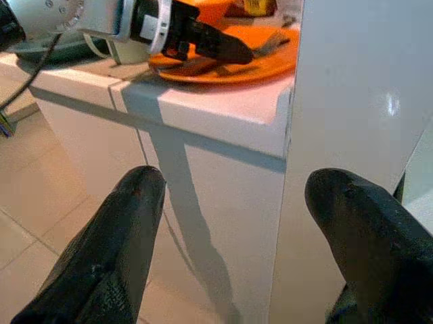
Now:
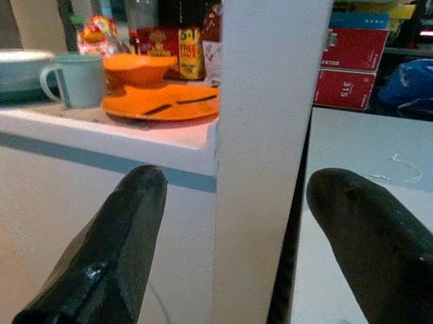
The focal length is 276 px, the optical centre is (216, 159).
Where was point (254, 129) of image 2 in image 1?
[346, 103]
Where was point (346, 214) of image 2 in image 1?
on the gripper
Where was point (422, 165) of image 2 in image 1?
out of view
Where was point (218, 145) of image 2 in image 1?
[290, 120]
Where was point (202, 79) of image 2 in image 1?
[272, 15]
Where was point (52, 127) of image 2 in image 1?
[100, 91]
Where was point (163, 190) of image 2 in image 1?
on the gripper
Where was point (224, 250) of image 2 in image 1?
[291, 235]
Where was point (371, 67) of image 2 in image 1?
out of view
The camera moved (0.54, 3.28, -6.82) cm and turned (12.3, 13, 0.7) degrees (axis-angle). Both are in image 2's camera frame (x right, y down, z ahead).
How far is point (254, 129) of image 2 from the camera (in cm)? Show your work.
In image 1: (346, 103)
Lens distortion: small
With the camera's turn undone = (346, 103) rotated by (-12.3, -13, -0.7) degrees = (274, 164)
Parallax in y = 164 - 129 = 35 px
Pixels from centre = 164 - 159 = 5 px
Depth = (focal length × move down - pixels from centre × move ahead) / parallax = (276 × 3.28 - 5 × (-6.82)) / 35 = (905.28 - (-34.1)) / 35 = 939.38 / 35 = 26.8 cm
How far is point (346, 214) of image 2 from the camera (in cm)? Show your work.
In image 1: it moves with the camera, so can't triangulate
Estimated depth ≈ 8.0 cm
